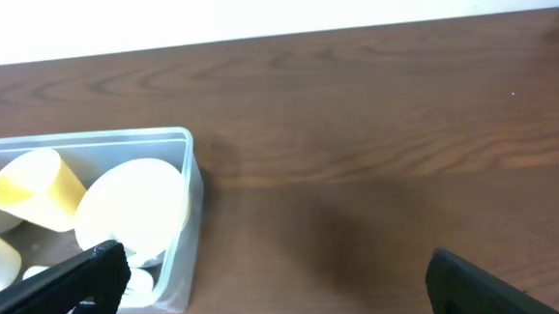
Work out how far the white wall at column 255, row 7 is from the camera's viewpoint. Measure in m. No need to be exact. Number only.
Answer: 0.55
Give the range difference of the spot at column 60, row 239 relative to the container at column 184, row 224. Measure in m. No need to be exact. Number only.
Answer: 0.08
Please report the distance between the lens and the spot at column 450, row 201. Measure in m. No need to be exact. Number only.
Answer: 0.38
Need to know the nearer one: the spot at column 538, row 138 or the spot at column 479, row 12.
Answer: spot at column 538, row 138
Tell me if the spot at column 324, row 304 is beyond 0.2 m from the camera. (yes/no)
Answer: Yes
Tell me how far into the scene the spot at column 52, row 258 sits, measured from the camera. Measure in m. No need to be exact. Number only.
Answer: 0.37
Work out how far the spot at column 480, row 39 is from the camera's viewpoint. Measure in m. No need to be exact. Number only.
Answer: 0.55
